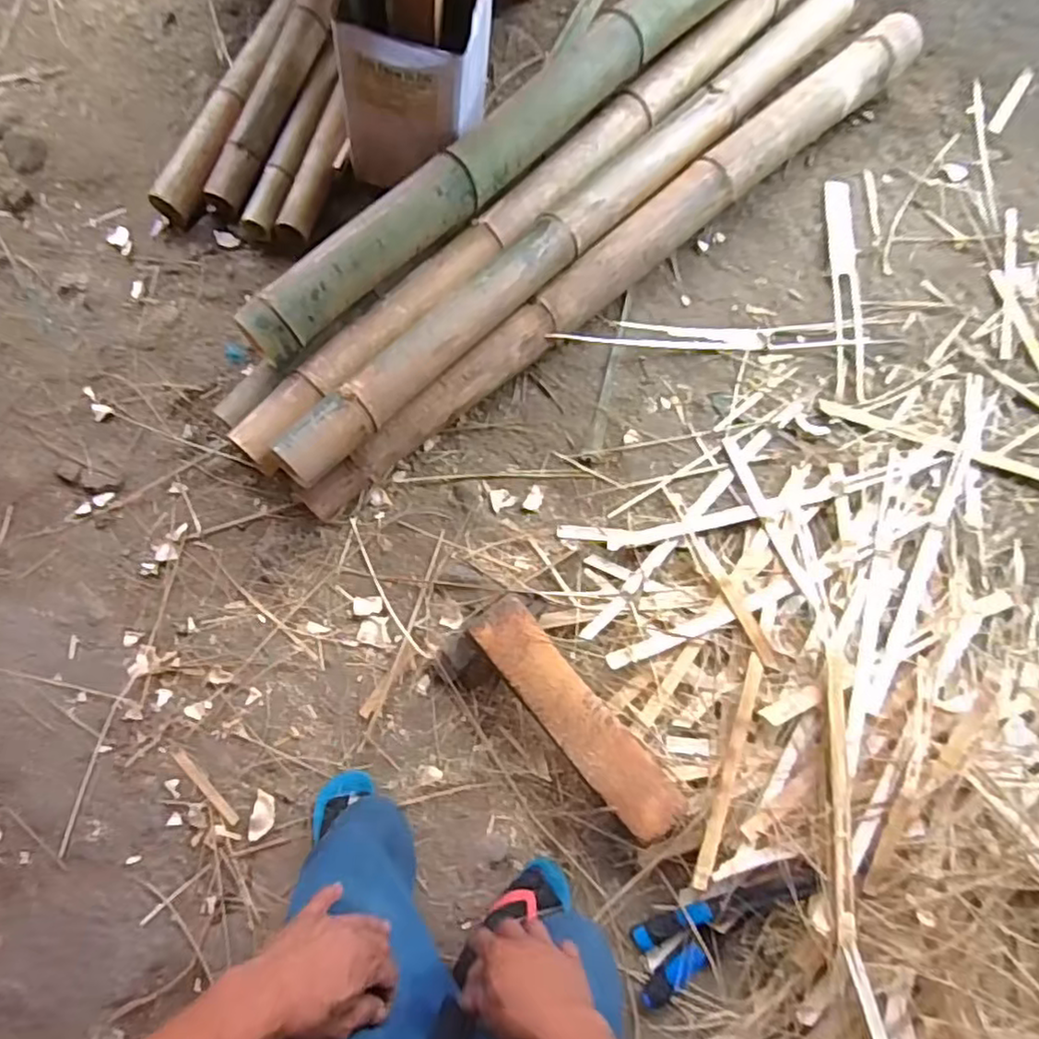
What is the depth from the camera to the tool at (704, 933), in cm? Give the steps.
Edge pixels: (639, 1004), (816, 871)
True size parallel to the image plane: about 36.2 cm
Size in the image = sqrt((816 - 639)^2 + (1004 - 871)^2) = 221 px
Focal length: about 640 px
Depth = focal length * true size / size in the image = 640 * 36.2 / 221 = 104.8 cm
